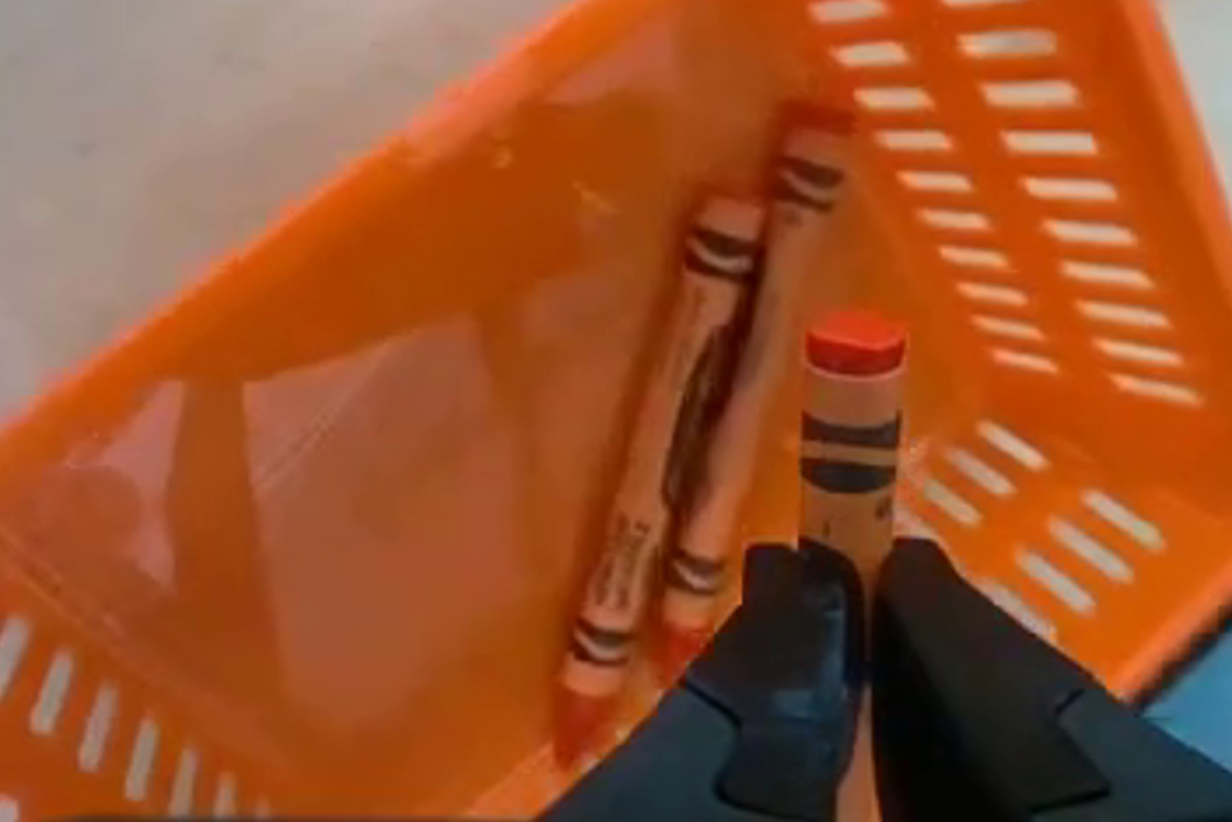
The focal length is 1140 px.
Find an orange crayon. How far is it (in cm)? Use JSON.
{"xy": [729, 222], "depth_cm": 16.1}
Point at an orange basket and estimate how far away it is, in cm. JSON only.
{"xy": [208, 606], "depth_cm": 15.5}
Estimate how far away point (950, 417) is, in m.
0.193
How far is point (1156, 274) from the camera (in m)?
0.143
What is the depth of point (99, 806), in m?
0.134
